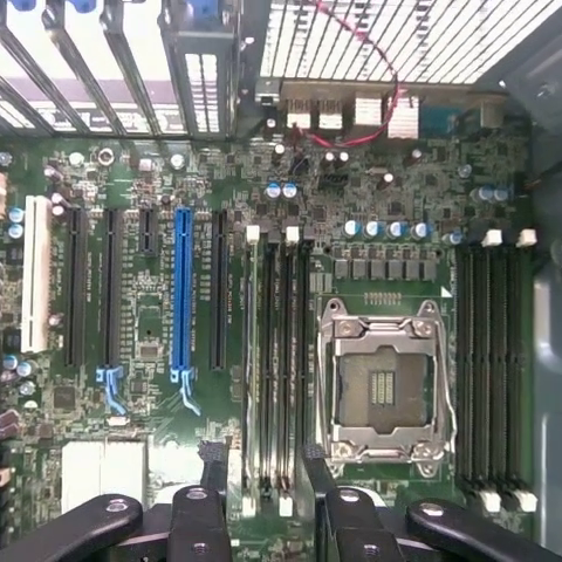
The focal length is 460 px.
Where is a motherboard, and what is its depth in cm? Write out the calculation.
Pixel: (268, 297)
Edges: (6, 353), (529, 339)
Apparent size = √((529 − 6)² + (353 − 339)²) = 523 px
Physical size ≈ 30.4 cm
Depth = focal length × physical size ÷ apparent size = 460 × 30.4 ÷ 523 = 26.7 cm
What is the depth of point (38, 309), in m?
0.25
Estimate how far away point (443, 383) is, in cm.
26.7
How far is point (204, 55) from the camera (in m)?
0.17
